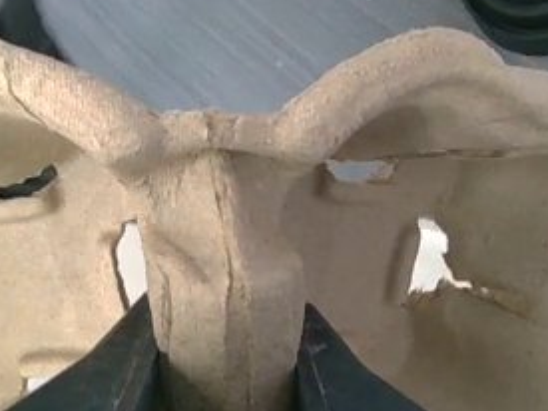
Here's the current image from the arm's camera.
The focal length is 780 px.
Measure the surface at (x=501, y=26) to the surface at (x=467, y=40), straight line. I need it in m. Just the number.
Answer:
0.352
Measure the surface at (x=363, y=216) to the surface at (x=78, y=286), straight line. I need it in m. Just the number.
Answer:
0.060
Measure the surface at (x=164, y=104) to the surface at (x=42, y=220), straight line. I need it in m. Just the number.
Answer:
0.425
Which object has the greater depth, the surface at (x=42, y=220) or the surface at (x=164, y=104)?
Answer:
surface at (x=164, y=104)
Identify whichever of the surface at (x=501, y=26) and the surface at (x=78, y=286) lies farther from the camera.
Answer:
surface at (x=501, y=26)
